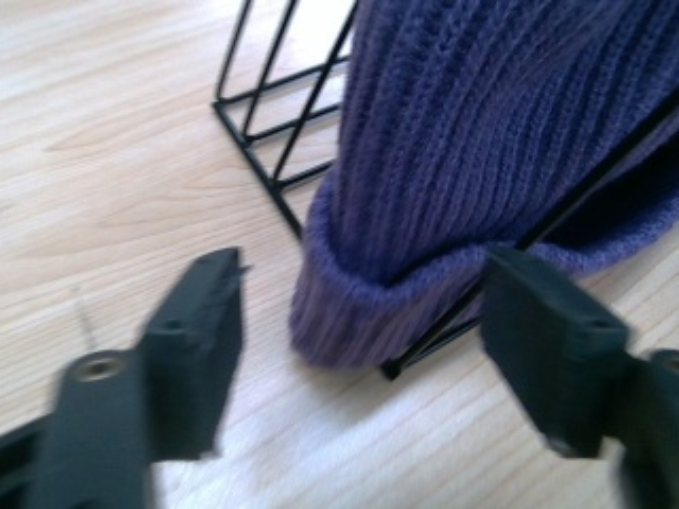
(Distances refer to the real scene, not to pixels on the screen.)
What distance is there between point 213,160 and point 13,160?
0.10 metres

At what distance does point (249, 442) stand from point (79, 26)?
0.26 meters

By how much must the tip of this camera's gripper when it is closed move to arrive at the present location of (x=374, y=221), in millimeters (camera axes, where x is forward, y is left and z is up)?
(3, -5, 16)

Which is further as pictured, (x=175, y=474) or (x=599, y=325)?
(x=175, y=474)

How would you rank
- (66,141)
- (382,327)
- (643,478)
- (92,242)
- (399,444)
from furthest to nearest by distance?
1. (66,141)
2. (92,242)
3. (399,444)
4. (382,327)
5. (643,478)

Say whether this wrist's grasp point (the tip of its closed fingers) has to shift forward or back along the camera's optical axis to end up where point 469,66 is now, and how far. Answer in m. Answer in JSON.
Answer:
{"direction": "back", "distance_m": 0.021}

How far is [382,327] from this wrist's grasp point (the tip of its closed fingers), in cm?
2.9

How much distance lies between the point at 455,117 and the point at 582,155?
41mm

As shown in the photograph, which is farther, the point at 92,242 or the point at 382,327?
the point at 92,242

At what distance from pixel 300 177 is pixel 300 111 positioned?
0.154 ft

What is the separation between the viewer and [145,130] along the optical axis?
223mm

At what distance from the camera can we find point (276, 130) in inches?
8.72

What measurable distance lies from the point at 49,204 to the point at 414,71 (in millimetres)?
179

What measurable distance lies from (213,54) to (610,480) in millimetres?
266

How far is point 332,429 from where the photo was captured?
0.16 meters

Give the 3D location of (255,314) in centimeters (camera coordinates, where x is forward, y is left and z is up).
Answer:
(17.8, 3.3, -2.4)

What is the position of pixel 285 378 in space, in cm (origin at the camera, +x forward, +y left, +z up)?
(16.7, 2.0, -4.5)

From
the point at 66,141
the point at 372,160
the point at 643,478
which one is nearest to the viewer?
the point at 643,478

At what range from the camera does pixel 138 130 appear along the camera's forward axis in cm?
22.3

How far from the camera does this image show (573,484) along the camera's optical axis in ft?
0.51

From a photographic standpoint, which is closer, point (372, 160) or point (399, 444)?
point (372, 160)

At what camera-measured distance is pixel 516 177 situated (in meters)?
0.12

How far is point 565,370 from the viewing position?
2.84 inches

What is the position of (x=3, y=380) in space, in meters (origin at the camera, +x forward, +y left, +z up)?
(0.159, 0.122, -0.046)

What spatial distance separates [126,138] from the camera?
220mm

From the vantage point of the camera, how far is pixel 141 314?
0.574 feet

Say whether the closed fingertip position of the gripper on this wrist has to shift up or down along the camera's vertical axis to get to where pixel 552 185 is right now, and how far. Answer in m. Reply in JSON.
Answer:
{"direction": "up", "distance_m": 0.026}
